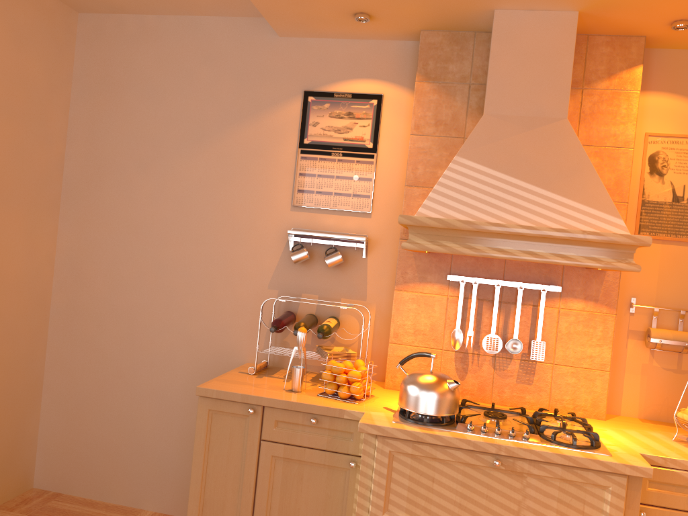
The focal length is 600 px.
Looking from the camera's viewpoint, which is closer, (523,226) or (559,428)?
(523,226)

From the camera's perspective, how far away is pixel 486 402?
276 cm

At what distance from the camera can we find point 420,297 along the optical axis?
9.27ft

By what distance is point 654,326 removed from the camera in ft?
9.00

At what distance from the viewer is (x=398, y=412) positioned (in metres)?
2.43

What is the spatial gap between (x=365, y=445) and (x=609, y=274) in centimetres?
134

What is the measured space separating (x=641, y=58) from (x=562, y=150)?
26.8 inches

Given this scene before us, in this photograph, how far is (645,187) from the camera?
278cm

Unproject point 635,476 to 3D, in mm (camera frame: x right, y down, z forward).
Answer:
(1026, 771, 2100)

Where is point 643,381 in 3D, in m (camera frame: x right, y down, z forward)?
(1.39, 0.58, 2.77)

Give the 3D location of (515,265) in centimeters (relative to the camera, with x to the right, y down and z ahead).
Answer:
(79, 3, 274)

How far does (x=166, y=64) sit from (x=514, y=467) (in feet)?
8.69

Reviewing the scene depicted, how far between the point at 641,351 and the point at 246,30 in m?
2.55

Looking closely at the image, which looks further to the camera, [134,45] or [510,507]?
[134,45]

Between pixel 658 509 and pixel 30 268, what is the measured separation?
3.13 meters

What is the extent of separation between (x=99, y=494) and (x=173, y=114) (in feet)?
7.01

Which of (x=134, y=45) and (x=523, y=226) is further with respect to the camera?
(x=134, y=45)

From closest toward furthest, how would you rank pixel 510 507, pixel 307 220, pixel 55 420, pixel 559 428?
pixel 510 507, pixel 559 428, pixel 307 220, pixel 55 420

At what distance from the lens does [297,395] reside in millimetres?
2560

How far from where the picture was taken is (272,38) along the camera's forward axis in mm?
3136

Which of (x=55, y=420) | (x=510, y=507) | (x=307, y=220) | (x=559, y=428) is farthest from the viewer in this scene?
(x=55, y=420)

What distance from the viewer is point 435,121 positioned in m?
2.82

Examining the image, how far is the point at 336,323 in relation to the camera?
9.70ft
